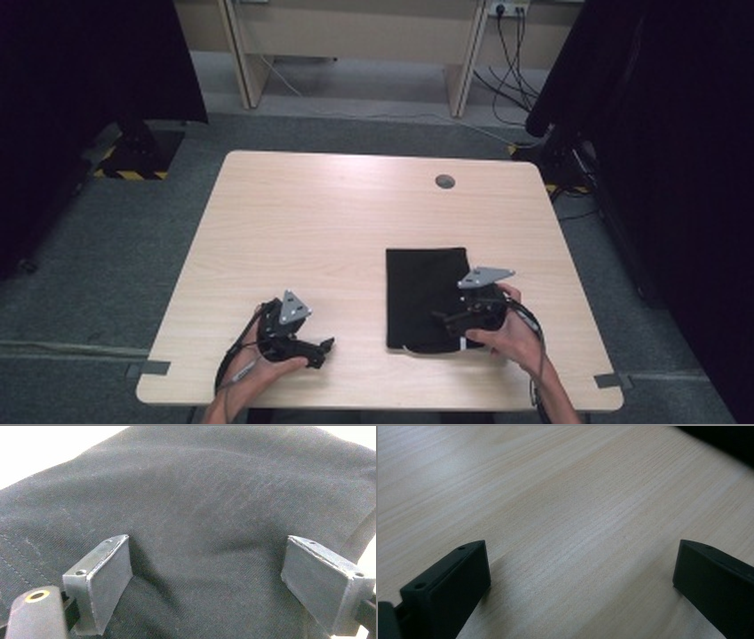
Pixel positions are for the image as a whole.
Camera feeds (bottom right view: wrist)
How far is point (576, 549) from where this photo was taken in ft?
0.354

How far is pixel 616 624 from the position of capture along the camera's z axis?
90 mm

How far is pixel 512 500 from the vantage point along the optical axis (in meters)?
0.124

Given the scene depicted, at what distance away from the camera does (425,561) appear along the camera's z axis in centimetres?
10.4

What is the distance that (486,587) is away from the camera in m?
0.090

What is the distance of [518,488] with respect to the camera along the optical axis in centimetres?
12.9

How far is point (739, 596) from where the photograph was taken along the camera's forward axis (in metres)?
0.060

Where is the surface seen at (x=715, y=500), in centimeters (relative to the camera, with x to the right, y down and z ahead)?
(9.7, -2.1, 12.5)

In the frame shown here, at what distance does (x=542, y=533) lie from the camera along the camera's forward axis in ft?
0.370

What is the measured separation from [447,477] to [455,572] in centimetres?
9.7

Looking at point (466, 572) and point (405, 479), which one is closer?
point (466, 572)

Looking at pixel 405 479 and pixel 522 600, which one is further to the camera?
pixel 405 479

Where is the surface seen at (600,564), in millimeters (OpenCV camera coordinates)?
(18, 17, 104)

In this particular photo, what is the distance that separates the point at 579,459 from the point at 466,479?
81mm

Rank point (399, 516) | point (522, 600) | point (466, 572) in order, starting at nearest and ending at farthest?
point (466, 572)
point (522, 600)
point (399, 516)

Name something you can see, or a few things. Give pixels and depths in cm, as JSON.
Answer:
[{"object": "cloth", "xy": [729, 440], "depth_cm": 14.8}]

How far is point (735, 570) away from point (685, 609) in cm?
4.2

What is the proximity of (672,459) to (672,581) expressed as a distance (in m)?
0.092
